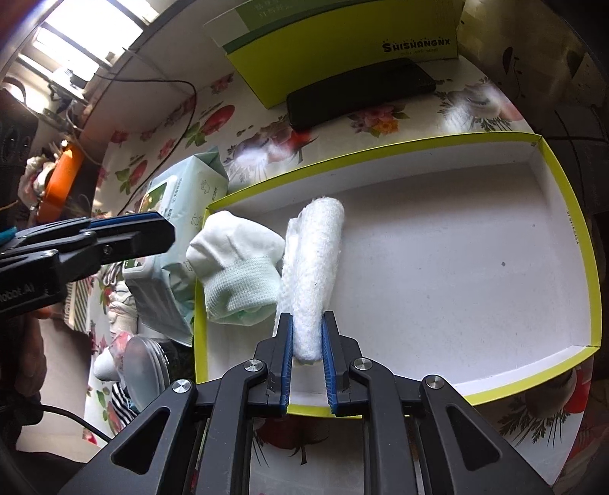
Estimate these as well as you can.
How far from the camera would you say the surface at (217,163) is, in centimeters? 21 centimeters
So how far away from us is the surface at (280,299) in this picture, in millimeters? 129 millimeters
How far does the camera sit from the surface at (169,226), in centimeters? 11 centimeters
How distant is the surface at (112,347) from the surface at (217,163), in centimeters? 24 centimeters
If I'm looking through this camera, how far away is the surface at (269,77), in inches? 8 inches
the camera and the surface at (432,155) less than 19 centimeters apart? yes
